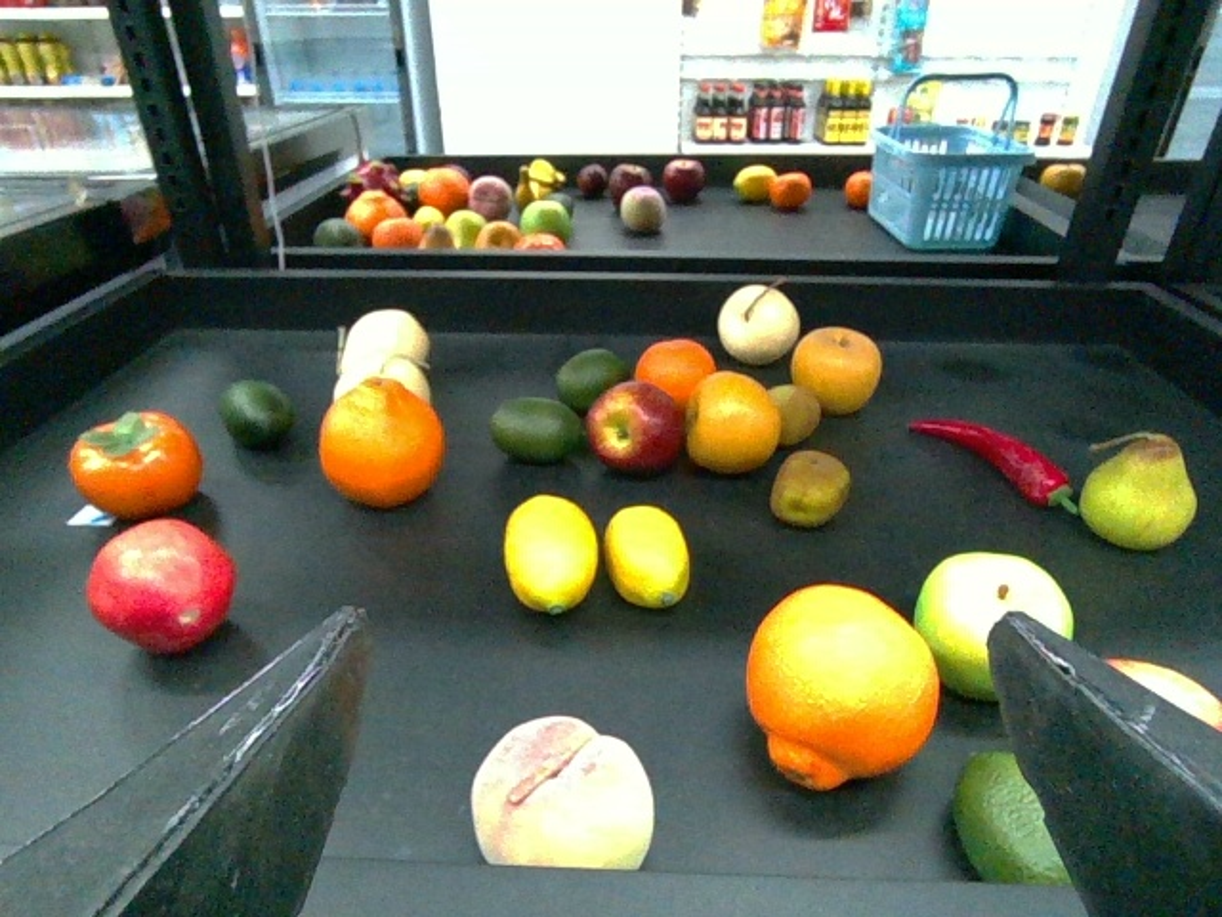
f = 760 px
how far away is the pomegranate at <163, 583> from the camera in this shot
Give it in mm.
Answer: 451 mm
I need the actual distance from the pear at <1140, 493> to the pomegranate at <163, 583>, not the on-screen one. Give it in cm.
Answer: 67.7 cm
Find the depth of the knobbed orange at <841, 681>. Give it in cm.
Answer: 36.7 cm
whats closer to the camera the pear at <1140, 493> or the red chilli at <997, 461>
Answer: the pear
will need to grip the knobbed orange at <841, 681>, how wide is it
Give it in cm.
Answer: 9.7 cm
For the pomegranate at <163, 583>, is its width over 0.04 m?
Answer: yes
